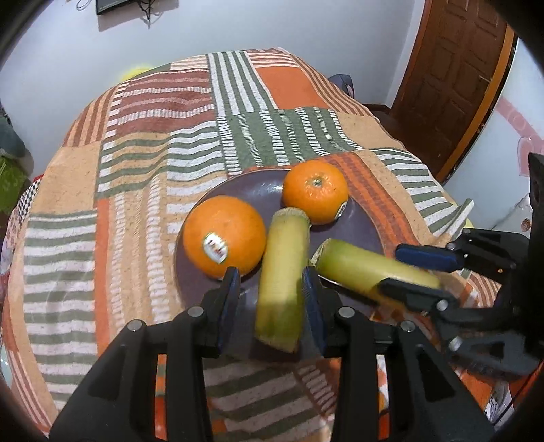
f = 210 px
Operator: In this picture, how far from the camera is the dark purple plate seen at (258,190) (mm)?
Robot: 219 millimetres.
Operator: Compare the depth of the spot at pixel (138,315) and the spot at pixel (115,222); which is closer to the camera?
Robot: The spot at pixel (138,315).
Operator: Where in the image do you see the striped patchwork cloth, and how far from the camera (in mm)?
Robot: (153,153), 261 millimetres
